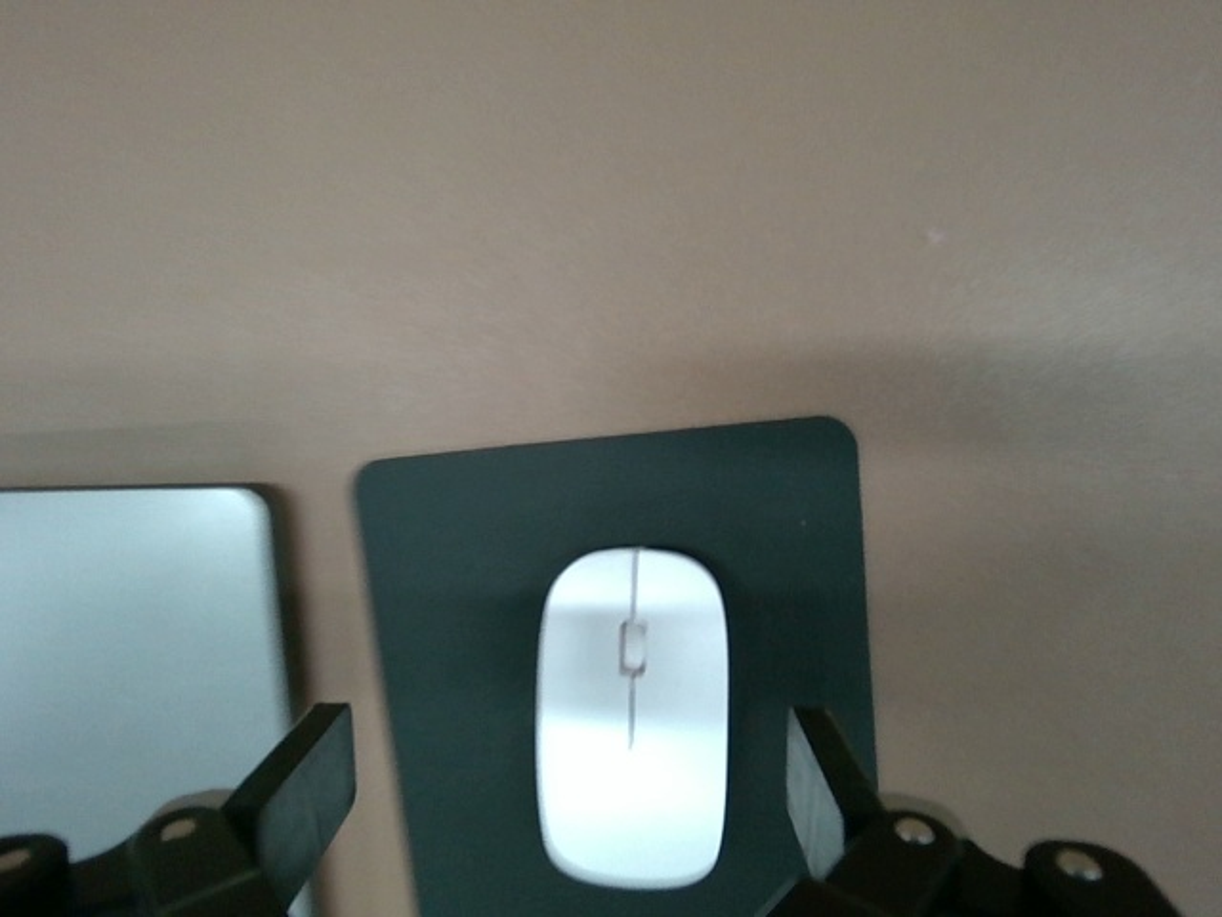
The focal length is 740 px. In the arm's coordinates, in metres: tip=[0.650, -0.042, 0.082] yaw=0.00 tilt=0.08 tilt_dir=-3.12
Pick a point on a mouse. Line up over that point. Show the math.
Mouse: pixel (631, 713)
Spot straight below the gripper: (601, 648)
Offset right in the image ~ 0.009 m
Offset up in the image ~ -0.021 m
Image right, in the arm's axes = (cos(yaw), sin(yaw)) = (cos(0.00), sin(0.00)) = (1.000, 0.000)
Image up, in the arm's axes = (-sin(yaw), cos(yaw)) = (0.000, 1.000)
Move = offset right * image right + offset up * image up = 0.009 * (1.000, 0.000) + (-0.021) * (0.000, 1.000) = (0.009, -0.021) m
Goal = tip + move = (0.650, -0.042) + (0.009, -0.021) = (0.659, -0.063) m
Length of the move = sqrt(0.009**2 + (-0.021)**2) = 0.023 m
Lined up before moving (within 0.02 m)? 0.023 >= 0.02, so no
